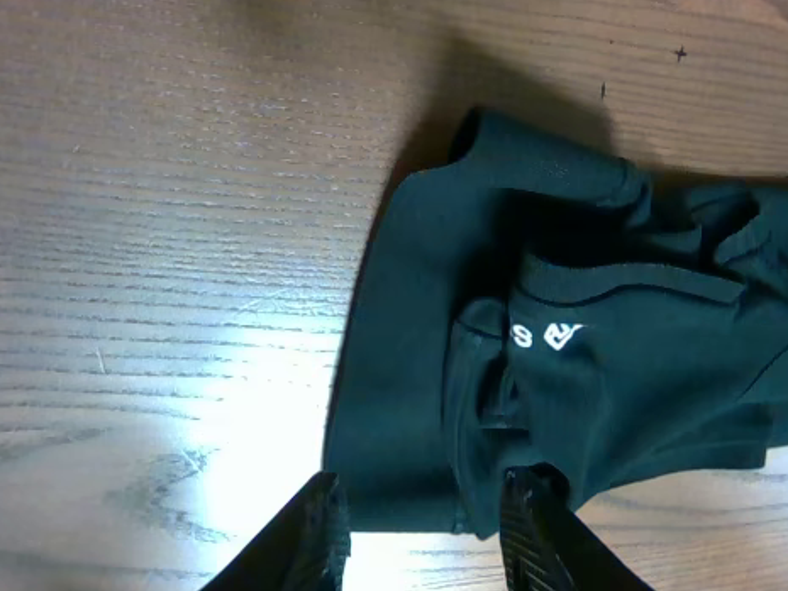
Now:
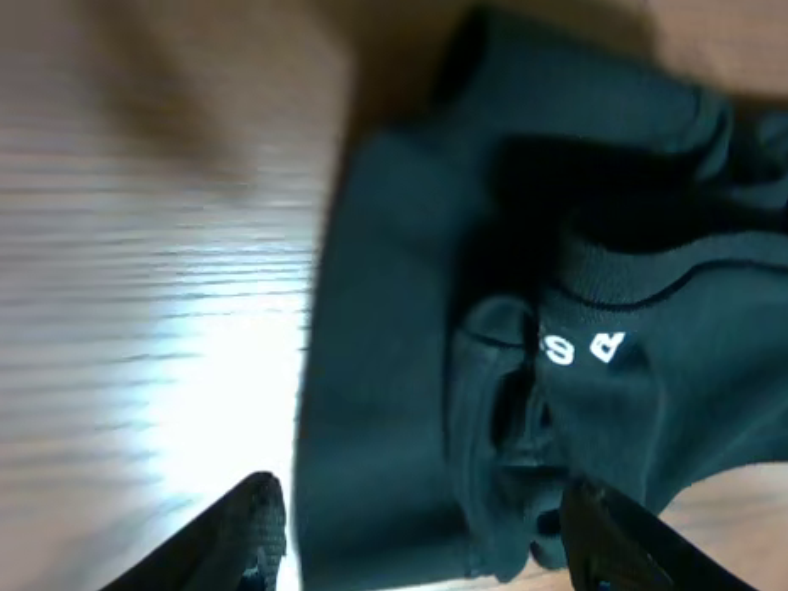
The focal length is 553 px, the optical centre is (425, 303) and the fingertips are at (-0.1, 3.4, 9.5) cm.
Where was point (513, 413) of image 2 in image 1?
[492, 389]
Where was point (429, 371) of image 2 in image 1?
[433, 356]
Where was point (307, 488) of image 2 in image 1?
[336, 443]
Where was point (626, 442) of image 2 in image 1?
[574, 419]
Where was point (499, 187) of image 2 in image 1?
[490, 223]
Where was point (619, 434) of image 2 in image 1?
[569, 411]
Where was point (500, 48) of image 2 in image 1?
[485, 130]
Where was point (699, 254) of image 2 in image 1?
[620, 276]
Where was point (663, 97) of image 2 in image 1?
[600, 169]
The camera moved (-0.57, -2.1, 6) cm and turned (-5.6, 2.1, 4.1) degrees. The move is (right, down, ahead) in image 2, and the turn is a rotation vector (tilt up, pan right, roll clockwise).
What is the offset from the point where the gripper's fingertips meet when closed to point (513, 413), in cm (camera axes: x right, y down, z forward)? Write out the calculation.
Same point in image 1: (492, 389)
Lens distortion: small
With the camera's turn undone = (492, 389) rotated by (5.6, -2.1, -4.1) degrees = (475, 330)
Shift in y = 330 - 413 = -83 px
Pixels from centre = 330 - 303 = 27 px
Depth = (focal length * move down - pixels from centre * move ahead) / shift = (553 * (-2.1) - 27 * 6) / (-83) = (-1161.3 - 162) / (-83) = -1323.3 / (-83) = 15.9 cm
Right of the camera = (x - centre x) * depth / focal length = (513 - 425) * 15.9 / 553 = 2.5 cm
Down from the camera = (y - centre y) * depth / focal length = (413 - 303) * 15.9 / 553 = 3.2 cm
Offset = (right, down, depth) - fingertips = (2.5, 3.2, 15.9) - (-0.1, 3.4, 9.5) = (2.6, -0.2, 6.4) cm
Between the fingers? no
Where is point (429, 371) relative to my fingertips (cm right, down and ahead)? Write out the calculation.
Same point in image 1: (433, 356)
Lens distortion: small
With the camera's turn undone = (433, 356) rotated by (5.6, -2.1, -4.1) degrees = (415, 302)
Shift in y = 302 - 371 = -69 px
Pixels from centre = 302 - 303 = -1 px
Depth = (focal length * move down - pixels from centre * move ahead) / shift = (553 * (-2.1) - (-1) * 6) / (-69) = (-1161.3 - (-6)) / (-69) = -1155.3 / (-69) = 16.7 cm
Right of the camera = (x - centre x) * depth / focal length = (429 - 425) * 16.7 / 553 = 0.1 cm
Down from the camera = (y - centre y) * depth / focal length = (371 - 303) * 16.7 / 553 = 2.1 cm
Offset = (right, down, depth) - fingertips = (0.1, 2.1, 16.7) - (-0.1, 3.4, 9.5) = (0.2, -1.3, 7.2) cm
Between the fingers? no
